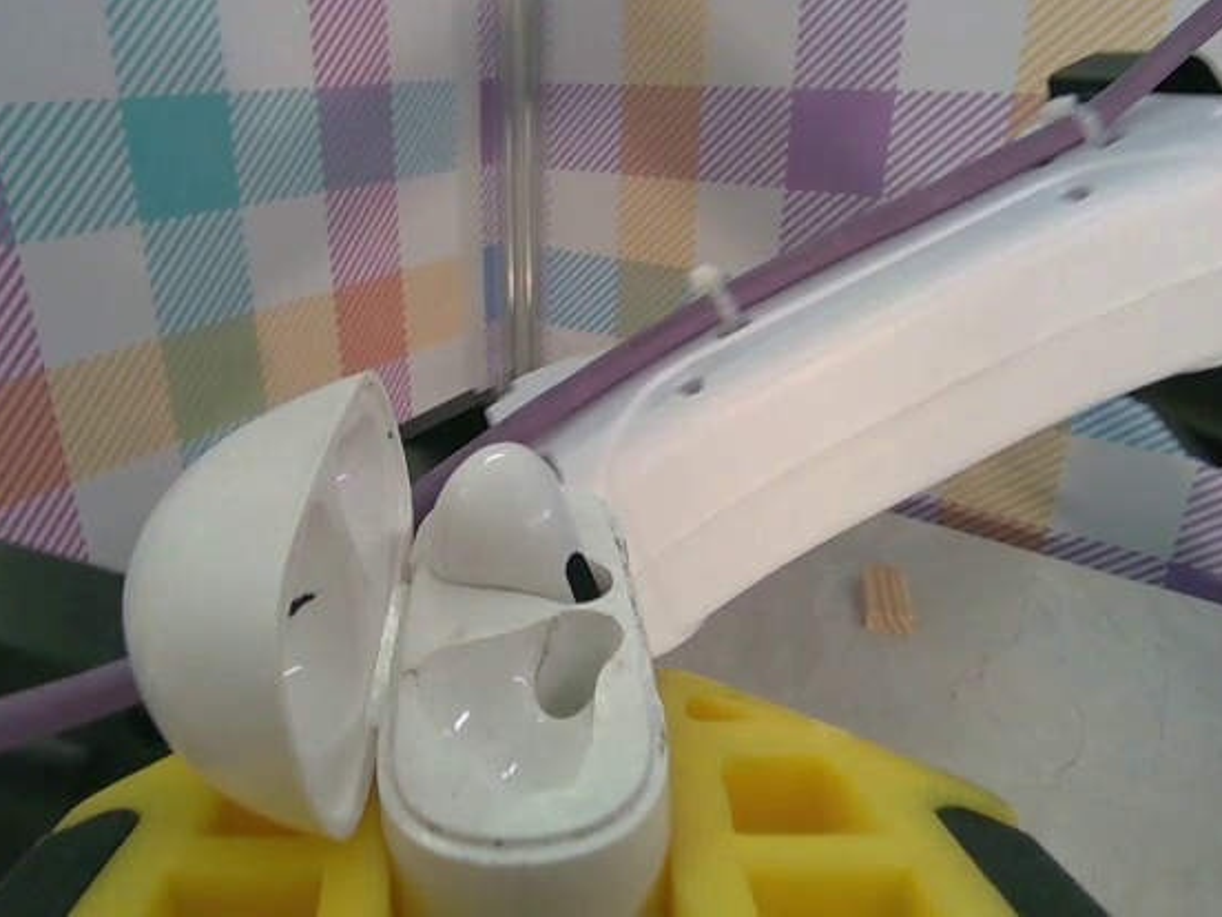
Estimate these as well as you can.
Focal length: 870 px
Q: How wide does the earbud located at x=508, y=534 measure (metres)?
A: It measures about 0.013 metres.
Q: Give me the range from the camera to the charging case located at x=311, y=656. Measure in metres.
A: Estimated at 0.058 metres.
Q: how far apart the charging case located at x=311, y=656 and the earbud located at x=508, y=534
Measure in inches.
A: About 0.9 inches, straight-line.
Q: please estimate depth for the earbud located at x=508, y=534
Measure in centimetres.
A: Estimated at 7.6 centimetres.
